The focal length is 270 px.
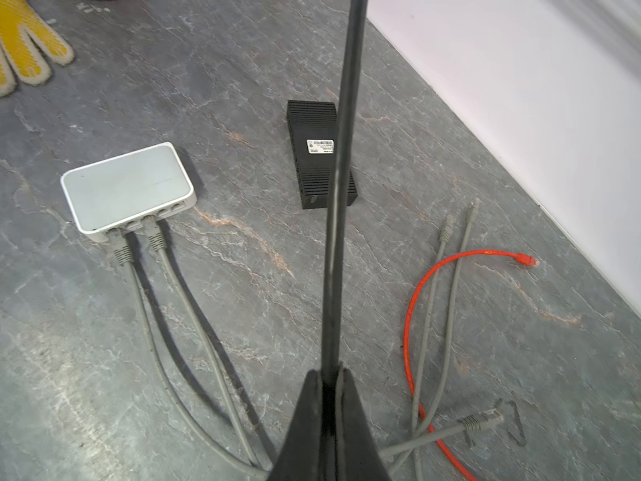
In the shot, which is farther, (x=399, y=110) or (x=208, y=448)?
(x=399, y=110)

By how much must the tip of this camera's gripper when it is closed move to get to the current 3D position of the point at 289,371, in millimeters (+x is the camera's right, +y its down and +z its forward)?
(-31, 73, 176)

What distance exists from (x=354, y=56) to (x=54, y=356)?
1.030ft

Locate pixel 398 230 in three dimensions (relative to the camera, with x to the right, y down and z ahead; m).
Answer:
(0.105, -0.014, 0.359)

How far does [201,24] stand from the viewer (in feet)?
1.318

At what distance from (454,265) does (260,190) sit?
0.890 feet

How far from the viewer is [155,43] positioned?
1.210 feet

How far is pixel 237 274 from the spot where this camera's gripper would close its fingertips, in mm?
215

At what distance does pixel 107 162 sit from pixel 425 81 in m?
0.501

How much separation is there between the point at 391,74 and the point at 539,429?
52.0cm

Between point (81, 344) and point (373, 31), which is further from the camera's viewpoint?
point (373, 31)

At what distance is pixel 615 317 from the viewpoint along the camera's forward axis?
400 millimetres

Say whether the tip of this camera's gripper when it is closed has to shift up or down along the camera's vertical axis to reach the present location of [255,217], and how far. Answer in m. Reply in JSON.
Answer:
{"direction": "up", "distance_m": 0.073}

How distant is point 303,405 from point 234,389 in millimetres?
213

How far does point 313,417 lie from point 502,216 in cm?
45.2

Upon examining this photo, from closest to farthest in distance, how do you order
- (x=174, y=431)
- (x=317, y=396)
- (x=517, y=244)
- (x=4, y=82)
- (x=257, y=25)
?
(x=317, y=396) < (x=174, y=431) < (x=4, y=82) < (x=517, y=244) < (x=257, y=25)

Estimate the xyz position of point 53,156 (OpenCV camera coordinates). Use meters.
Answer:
(-0.282, -0.084, 0.288)

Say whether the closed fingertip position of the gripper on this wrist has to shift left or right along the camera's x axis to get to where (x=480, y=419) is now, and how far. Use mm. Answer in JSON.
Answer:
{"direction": "right", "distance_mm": 172}

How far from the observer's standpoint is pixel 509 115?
0.436 metres

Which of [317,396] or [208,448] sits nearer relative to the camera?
[317,396]

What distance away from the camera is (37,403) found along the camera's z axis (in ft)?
0.731

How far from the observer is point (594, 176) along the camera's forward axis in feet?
1.290

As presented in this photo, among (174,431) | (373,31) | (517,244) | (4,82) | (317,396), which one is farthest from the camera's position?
(373,31)

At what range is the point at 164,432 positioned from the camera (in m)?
0.235

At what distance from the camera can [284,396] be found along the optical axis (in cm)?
26.4

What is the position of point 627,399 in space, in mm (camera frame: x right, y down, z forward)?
(406, 196, 355)

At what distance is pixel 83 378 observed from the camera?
234mm
